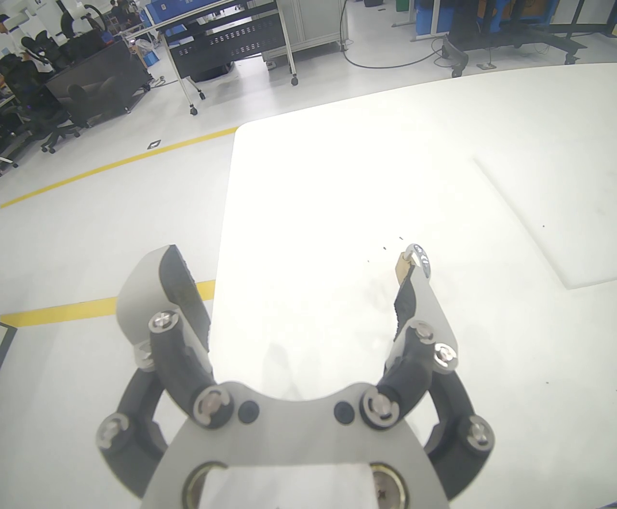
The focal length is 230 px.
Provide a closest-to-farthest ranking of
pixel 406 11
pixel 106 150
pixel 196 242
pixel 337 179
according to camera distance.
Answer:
pixel 337 179 < pixel 196 242 < pixel 106 150 < pixel 406 11

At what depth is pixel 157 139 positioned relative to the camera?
2.074 meters

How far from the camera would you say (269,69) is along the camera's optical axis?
250.0cm

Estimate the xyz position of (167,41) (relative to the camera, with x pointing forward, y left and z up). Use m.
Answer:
(1.864, 1.150, 1.850)

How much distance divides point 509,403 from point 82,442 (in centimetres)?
130.8

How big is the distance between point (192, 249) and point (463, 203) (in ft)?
3.992

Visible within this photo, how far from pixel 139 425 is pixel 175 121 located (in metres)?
2.813

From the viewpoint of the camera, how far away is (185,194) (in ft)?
4.915

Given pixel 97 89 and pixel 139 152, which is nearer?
pixel 139 152

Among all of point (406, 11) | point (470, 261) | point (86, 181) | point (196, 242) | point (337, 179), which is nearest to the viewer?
point (470, 261)

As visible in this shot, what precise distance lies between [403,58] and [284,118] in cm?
251.3

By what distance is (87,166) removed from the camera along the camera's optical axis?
209.4 cm

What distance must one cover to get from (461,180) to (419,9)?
3.272 metres

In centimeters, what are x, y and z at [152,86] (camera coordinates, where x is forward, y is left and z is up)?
(311.6, 210.6, 238.6)

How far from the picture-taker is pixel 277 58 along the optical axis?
2611 millimetres

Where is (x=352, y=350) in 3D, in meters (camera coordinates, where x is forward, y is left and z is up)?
(0.208, -0.048, -0.088)

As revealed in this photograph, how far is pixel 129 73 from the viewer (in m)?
2.764

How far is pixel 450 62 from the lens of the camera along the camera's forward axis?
6.193ft

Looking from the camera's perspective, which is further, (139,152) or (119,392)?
(139,152)

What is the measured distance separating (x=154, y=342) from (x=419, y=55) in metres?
3.013

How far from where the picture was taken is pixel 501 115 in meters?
0.333

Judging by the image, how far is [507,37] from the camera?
1.645 metres

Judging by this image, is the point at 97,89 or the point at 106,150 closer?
the point at 106,150
